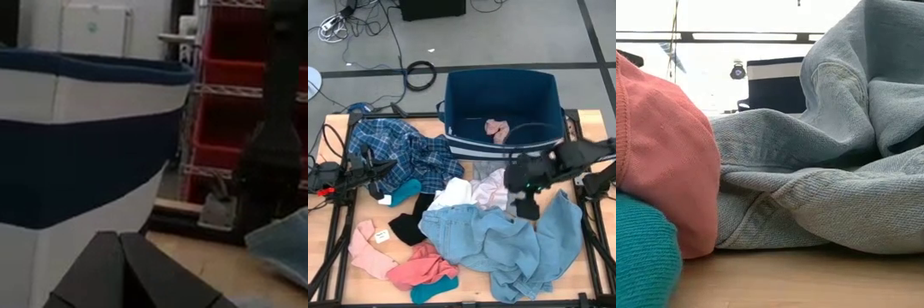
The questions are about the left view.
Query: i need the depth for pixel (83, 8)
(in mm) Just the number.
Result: 3781
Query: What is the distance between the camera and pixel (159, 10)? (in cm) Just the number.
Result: 379.6
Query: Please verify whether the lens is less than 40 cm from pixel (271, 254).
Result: No
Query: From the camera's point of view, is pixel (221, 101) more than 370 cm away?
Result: No
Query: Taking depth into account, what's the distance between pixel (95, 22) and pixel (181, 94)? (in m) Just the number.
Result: 3.583
